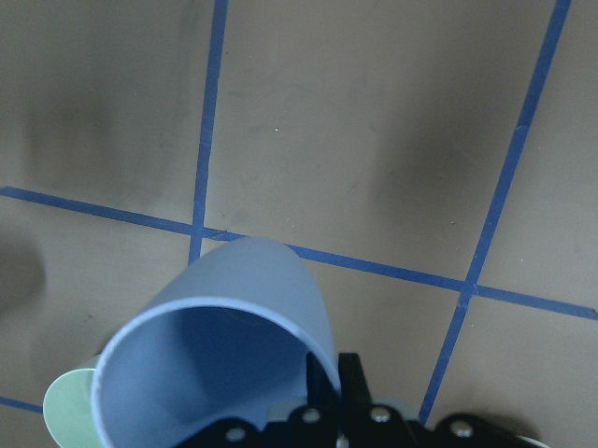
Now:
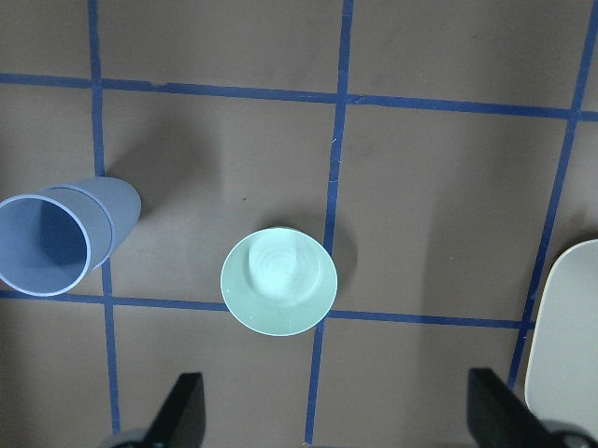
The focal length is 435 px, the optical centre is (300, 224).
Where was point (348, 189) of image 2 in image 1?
hidden
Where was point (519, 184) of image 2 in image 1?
[398, 352]
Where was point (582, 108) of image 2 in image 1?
[479, 282]
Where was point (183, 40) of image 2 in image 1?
[21, 144]
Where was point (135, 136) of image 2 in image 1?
out of view
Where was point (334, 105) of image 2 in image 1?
[188, 237]
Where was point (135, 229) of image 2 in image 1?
out of view
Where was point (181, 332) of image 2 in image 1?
[23, 435]
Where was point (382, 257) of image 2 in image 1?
hidden
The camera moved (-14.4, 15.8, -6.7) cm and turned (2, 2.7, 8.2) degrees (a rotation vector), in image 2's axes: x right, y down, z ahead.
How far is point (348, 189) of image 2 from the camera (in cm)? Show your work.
Match in image 1: hidden, so can't triangulate
Depth ≈ 46.1 cm
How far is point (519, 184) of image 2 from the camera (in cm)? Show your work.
Match in image 1: (398, 352)
Lens distortion: small
Corrected for the turn = (398, 352) rotated by (-2, -2.7, -8.2) degrees = (396, 353)
Shift in y = 353 - 184 = 169 px
Pixels from centre = 353 - 224 = 129 px
Depth = (focal length · move down - pixels from centre · move ahead) / shift = (435 · 15.8 - 129 · (-6.7)) / 169 = (6873 - (-864.3)) / 169 = 7737.3 / 169 = 45.8 cm
